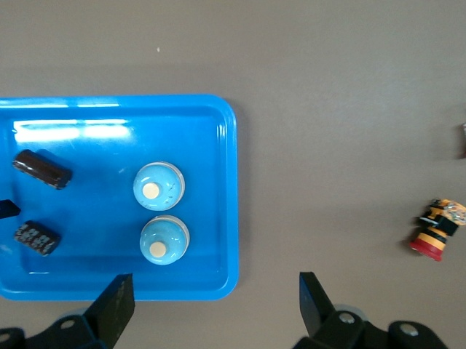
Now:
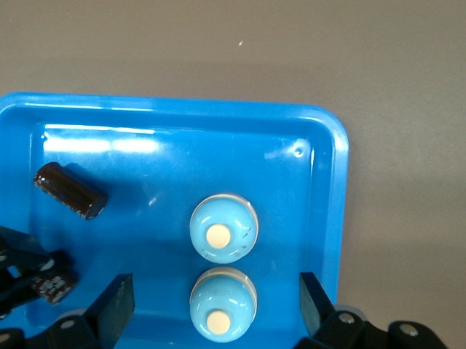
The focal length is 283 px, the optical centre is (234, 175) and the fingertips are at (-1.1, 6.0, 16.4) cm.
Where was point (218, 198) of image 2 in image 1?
[152, 165]
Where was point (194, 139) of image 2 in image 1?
[132, 124]
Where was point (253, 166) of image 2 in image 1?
[177, 141]
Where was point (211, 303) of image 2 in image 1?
[153, 238]
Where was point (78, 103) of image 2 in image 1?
[39, 103]
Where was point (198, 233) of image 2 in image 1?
[138, 191]
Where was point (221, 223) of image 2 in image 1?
[152, 182]
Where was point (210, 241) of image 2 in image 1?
[146, 194]
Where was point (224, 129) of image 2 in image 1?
[153, 115]
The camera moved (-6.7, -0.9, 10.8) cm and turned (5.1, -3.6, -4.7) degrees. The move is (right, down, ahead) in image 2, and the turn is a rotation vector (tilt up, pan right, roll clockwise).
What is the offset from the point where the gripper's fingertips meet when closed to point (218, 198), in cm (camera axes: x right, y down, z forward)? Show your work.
In image 1: (152, 165)
Lens distortion: small
With the camera's turn undone = (152, 165) rotated by (-5.1, 3.6, 4.7) degrees = (171, 184)
Disparity in x = 171 - 218 = -47 px
Pixels from centre = 171 - 234 = -63 px
Depth = (focal length * move right - pixels from centre * move ahead) / disparity = (283 * (-6.7) - (-63) * 10.8) / (-47) = (-1896.1 - (-680.4)) / (-47) = -1215.7 / (-47) = 25.9 cm
Right of the camera = (x - centre x) * depth / focal length = (218 - 234) * 25.9 / 283 = -1.5 cm
Down from the camera = (y - centre y) * depth / focal length = (198 - 175) * 25.9 / 283 = 2.1 cm
Offset = (right, down, depth) - fingertips = (-1.5, 2.1, 25.9) - (-1.1, 6.0, 16.4) = (-0.4, -3.9, 9.5) cm
Between the fingers? no
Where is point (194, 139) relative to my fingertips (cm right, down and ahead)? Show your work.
In image 1: (132, 124)
Lens distortion: small
With the camera's turn undone = (132, 124) rotated by (-5.1, 3.6, 4.7) degrees = (156, 143)
Disparity in x = 156 - 194 = -38 px
Pixels from centre = 156 - 234 = -78 px
Depth = (focal length * move right - pixels from centre * move ahead) / disparity = (283 * (-6.7) - (-78) * 10.8) / (-38) = (-1896.1 - (-842.4)) / (-38) = -1053.7 / (-38) = 27.7 cm
Right of the camera = (x - centre x) * depth / focal length = (194 - 234) * 27.7 / 283 = -3.9 cm
Down from the camera = (y - centre y) * depth / focal length = (139 - 175) * 27.7 / 283 = -3.5 cm
Offset = (right, down, depth) - fingertips = (-3.9, -3.5, 27.7) - (-1.1, 6.0, 16.4) = (-2.8, -9.5, 11.3) cm
Between the fingers? no
